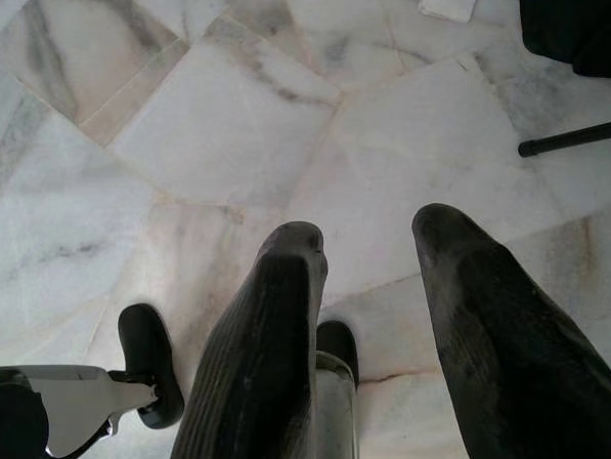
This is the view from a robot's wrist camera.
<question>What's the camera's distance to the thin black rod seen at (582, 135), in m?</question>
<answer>Roughly 0.526m.</answer>
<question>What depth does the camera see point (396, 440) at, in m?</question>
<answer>Roughly 0.605m.</answer>
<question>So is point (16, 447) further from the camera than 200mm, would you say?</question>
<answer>Yep.</answer>
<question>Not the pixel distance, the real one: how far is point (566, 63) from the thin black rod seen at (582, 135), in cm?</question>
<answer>Roughly 17.0cm.</answer>
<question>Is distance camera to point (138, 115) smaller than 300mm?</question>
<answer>Nope.</answer>
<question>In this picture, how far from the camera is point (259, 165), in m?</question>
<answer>Roughly 0.659m.</answer>
